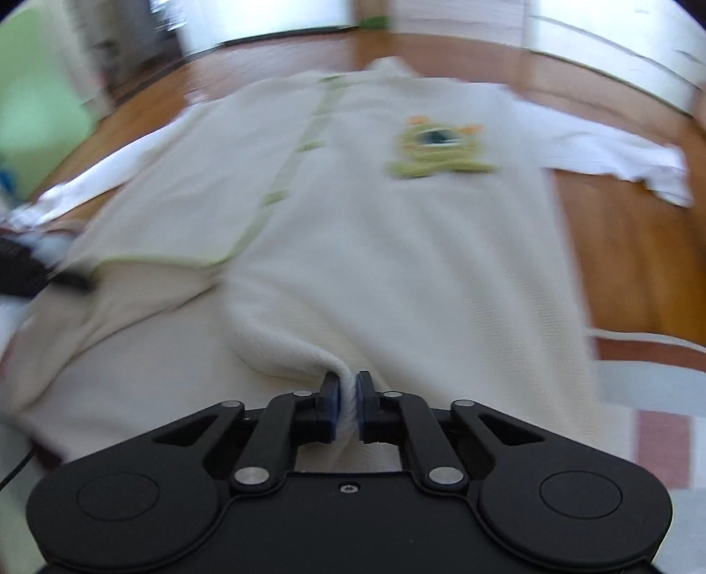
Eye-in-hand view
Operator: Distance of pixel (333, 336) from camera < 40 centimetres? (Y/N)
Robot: Y
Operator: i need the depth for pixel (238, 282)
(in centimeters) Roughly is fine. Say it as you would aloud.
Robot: twenty-two centimetres
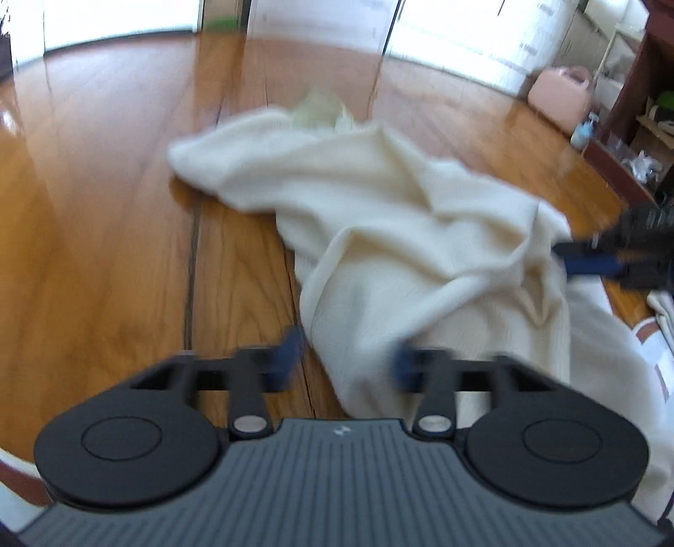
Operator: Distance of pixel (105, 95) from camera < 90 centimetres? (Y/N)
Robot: Y
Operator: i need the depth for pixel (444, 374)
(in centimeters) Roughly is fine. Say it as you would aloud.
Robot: nine centimetres
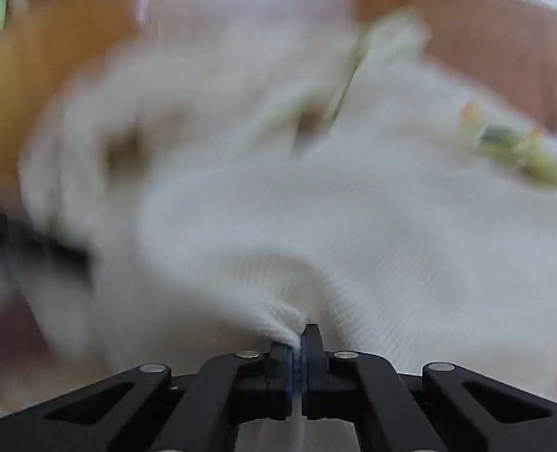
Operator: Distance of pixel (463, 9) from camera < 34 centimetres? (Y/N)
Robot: N
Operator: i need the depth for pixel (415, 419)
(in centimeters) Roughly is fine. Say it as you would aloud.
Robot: seven centimetres
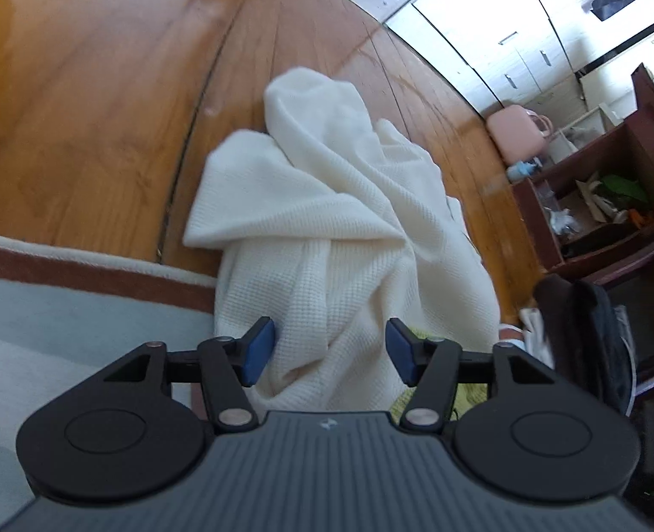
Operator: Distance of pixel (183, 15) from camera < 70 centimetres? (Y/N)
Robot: Y
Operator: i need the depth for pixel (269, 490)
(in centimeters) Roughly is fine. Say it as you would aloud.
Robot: five centimetres
